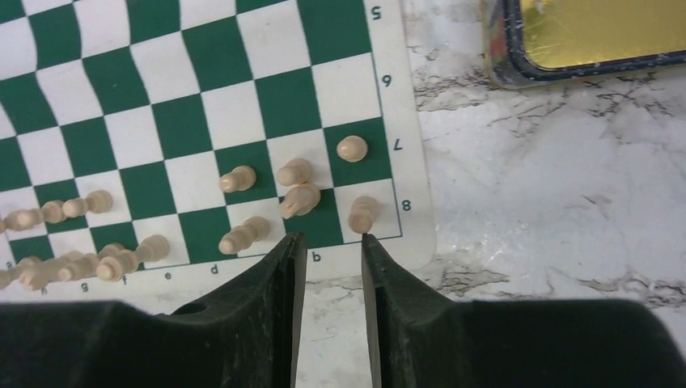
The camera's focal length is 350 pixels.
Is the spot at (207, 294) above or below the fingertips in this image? below
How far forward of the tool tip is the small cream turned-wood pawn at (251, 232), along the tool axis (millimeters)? 38
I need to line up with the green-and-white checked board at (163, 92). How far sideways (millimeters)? 112 left
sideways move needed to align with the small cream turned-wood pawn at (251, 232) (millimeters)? 51 left
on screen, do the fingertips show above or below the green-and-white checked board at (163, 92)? below
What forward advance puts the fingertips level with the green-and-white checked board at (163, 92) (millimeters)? 115
